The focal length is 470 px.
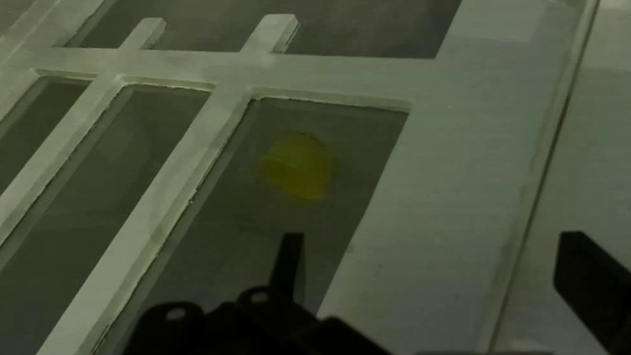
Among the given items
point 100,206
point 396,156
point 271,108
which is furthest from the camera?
point 100,206

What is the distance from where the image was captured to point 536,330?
16.0cm

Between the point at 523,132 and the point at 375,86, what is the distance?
78 mm

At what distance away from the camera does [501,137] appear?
18.2cm

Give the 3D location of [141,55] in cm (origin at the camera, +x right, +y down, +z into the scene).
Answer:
(-12.6, -8.9, 35.3)

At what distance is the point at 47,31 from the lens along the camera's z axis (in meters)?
0.460

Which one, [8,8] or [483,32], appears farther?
[8,8]

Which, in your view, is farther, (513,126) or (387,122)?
(387,122)

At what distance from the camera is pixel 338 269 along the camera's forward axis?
0.595 ft

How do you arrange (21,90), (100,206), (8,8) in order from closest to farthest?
(100,206)
(21,90)
(8,8)

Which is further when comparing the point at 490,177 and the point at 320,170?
the point at 320,170

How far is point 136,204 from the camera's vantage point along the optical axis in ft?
0.917

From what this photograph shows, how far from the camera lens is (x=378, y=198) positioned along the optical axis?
192mm

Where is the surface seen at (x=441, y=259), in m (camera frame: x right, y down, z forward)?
(0.045, 0.030, 0.166)

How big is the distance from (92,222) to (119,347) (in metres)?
0.092

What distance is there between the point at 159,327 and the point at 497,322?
11.5 cm

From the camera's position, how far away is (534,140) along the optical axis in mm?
175

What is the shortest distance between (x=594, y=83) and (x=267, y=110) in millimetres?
164

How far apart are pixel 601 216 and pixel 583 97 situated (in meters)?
0.059

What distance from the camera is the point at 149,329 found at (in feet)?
0.339

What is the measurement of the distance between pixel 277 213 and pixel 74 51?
280 mm

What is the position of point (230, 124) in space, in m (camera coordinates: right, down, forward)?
(-0.047, -0.029, 0.266)

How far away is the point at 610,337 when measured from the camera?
12.5 cm
